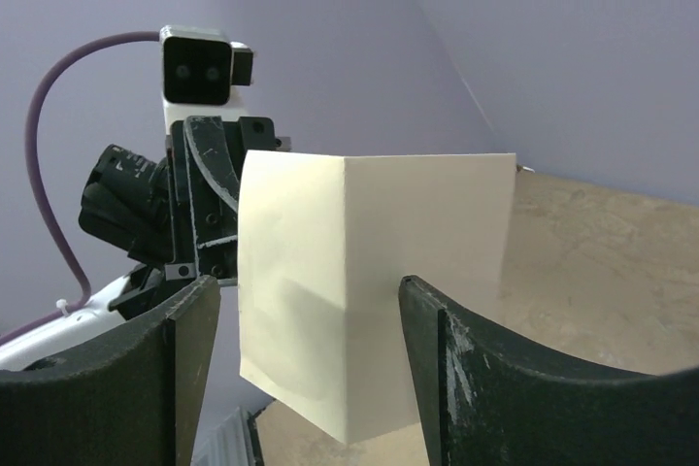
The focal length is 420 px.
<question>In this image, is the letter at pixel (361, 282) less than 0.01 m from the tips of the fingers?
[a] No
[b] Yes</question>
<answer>a</answer>
